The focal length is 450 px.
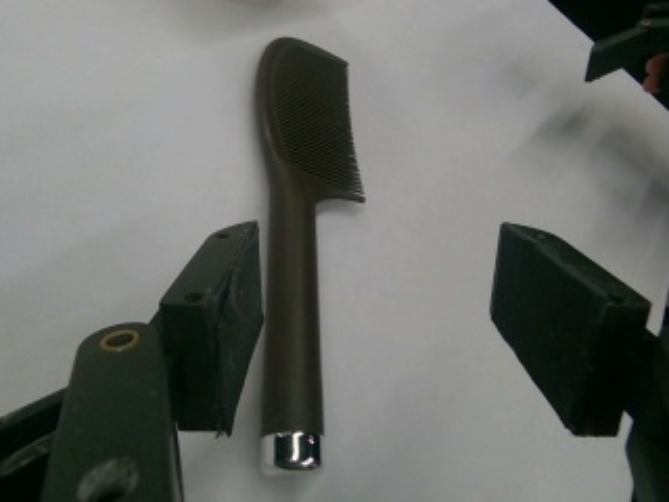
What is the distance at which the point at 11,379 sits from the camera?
0.405ft

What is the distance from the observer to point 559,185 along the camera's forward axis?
1.000 feet

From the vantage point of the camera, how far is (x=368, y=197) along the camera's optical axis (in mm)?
220

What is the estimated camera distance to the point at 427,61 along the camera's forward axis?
31.0cm

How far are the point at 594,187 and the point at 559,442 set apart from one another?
0.20m

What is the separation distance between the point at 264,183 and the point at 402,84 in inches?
5.34

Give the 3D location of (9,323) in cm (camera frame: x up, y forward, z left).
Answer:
(-2.1, 12.9, 9.4)

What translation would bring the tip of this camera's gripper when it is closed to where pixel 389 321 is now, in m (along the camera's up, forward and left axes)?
(-0.023, 0.078, -0.014)

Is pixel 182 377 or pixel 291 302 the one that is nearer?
pixel 182 377

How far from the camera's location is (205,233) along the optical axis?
0.563 ft

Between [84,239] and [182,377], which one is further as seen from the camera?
[84,239]

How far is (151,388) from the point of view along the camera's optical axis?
0.197 ft

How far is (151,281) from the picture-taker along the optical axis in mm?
154

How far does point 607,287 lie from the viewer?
7.5 cm

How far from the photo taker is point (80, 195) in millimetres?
157

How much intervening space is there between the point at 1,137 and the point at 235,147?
0.277ft

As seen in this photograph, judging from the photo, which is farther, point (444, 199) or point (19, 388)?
point (444, 199)

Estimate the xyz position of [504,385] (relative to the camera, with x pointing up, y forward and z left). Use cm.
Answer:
(-6.0, 20.1, -7.5)

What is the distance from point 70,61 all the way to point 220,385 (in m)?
0.17

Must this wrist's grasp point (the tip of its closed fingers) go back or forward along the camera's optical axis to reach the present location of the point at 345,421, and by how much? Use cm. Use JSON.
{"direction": "forward", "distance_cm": 4.8}

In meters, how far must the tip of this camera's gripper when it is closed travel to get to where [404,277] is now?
0.10

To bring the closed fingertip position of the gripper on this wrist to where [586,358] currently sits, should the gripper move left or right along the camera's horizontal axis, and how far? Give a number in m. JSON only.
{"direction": "right", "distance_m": 0.032}

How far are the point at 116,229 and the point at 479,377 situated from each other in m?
0.16

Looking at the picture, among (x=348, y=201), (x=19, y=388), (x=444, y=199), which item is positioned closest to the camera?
(x=19, y=388)

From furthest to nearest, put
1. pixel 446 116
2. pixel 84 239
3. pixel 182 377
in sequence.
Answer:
pixel 446 116 → pixel 84 239 → pixel 182 377

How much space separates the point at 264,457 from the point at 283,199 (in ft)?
0.31

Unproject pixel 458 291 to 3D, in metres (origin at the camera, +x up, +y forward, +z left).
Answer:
(-0.019, 0.216, -0.059)
